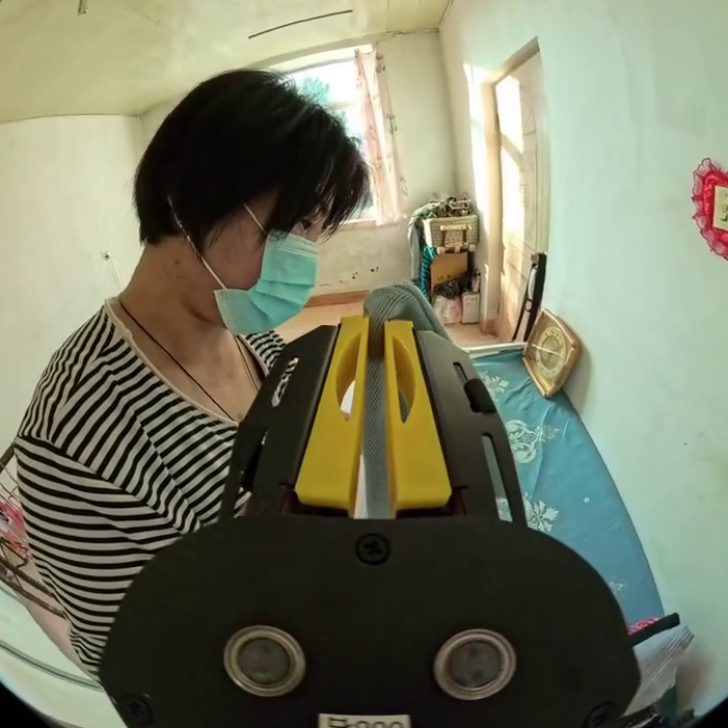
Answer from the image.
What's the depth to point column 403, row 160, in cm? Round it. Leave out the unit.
326

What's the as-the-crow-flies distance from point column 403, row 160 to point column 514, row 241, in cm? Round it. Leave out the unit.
205

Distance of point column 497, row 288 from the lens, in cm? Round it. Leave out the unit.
298

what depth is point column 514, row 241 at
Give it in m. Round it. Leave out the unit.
2.31

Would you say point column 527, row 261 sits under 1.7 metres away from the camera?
No

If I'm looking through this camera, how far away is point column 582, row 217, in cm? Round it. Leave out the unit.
116

